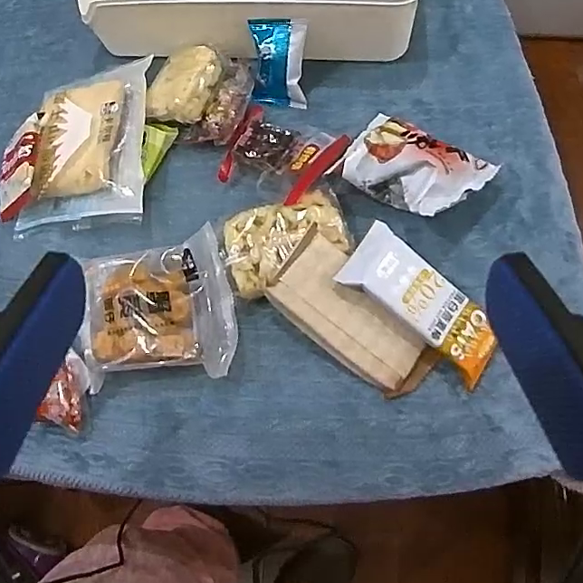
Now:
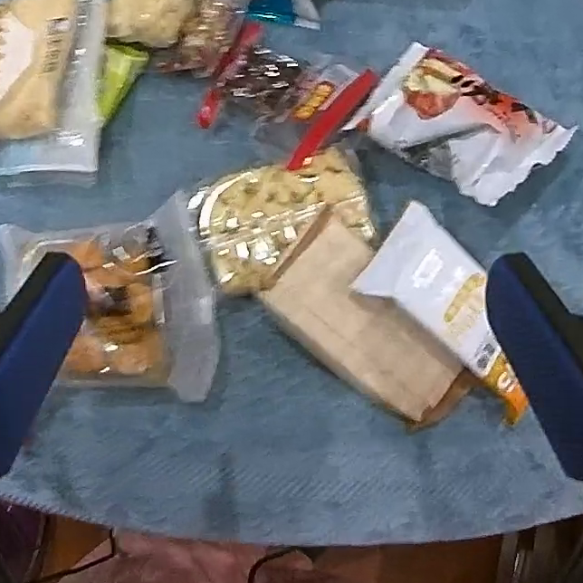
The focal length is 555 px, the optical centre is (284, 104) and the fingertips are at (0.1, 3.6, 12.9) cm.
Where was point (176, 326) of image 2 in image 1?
[204, 321]
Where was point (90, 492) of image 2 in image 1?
[134, 465]
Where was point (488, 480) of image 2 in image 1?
[456, 440]
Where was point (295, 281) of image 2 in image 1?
[292, 280]
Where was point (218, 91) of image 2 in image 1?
[233, 155]
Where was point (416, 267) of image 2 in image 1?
[379, 264]
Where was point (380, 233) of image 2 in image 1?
[354, 244]
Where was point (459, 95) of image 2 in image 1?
[406, 143]
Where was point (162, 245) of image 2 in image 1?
[194, 261]
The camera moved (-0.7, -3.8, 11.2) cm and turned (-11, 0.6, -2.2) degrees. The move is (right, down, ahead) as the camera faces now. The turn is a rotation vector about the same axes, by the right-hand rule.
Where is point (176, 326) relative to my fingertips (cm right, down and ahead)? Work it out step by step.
Match in image 1: (204, 321)
Lens distortion: significant, but it mostly cancels in the depth
With the camera's turn undone = (204, 321) rotated by (11, -0.6, 2.2) degrees = (197, 203)
Disparity in y = 203 - 326 = -123 px
Pixels from centre = 203 - 104 = 99 px
Depth = (focal length * move down - pixels from centre * move ahead) / disparity = (555 * (-3.8) - 99 * 11.2) / (-123) = (-2109 - 1108.8) / (-123) = -3217.8 / (-123) = 26.2 cm
Right of the camera: about -5.5 cm
Down from the camera: about 11.3 cm
From the fingertips = (right, down, depth) - fingertips = (-5.5, 11.3, 26.2) - (0.1, 3.6, 12.9) = (-5.6, 7.7, 13.3) cm
Would closing now pinch that exact spot? no
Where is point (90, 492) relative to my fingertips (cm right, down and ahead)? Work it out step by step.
Match in image 1: (134, 465)
Lens distortion: too large to triangulate
Depth by eye: about 24.6 cm
Right of the camera: about -11.1 cm
Down from the camera: about 22.2 cm
From the fingertips = (right, down, depth) - fingertips = (-11.1, 22.2, 24.6) - (0.1, 3.6, 12.9) = (-11.2, 18.6, 11.7) cm
Would closing now pinch that exact spot? no
